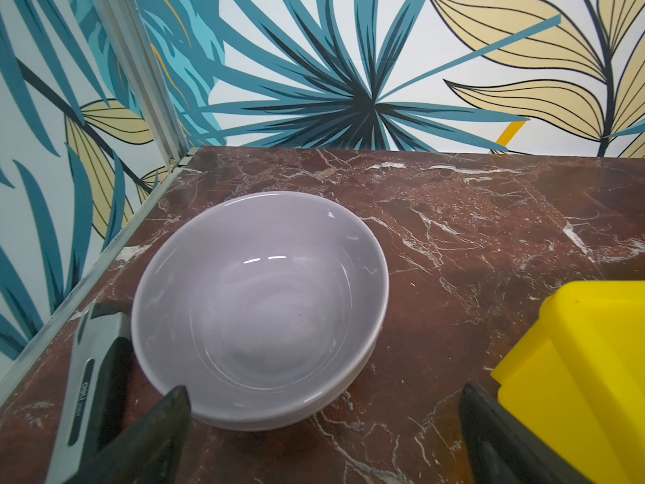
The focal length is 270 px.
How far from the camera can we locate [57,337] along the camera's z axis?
0.718ft

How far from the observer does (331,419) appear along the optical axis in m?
0.177

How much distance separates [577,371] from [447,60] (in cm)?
36.7

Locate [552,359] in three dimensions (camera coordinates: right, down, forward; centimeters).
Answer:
(10.8, 5.1, 12.6)

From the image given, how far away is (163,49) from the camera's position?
0.369 meters

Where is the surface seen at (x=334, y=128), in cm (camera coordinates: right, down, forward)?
(1.9, -16.4, 41.8)

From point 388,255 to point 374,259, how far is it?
0.302 feet

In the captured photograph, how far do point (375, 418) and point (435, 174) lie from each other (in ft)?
0.955

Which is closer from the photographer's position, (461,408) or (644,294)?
(461,408)

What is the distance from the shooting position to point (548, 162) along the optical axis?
375 mm

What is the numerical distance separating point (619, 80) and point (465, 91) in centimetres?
19.1

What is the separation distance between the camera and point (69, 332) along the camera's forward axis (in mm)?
222

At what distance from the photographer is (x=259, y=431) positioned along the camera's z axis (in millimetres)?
173

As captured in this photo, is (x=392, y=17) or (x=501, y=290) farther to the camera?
(x=392, y=17)

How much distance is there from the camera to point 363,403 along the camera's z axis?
183mm

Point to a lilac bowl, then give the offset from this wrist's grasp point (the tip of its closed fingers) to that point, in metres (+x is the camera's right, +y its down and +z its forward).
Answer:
[261, 305], offset (-0.051, -0.001, 0.135)

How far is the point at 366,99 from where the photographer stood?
15.22 inches

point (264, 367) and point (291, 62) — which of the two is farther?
point (291, 62)
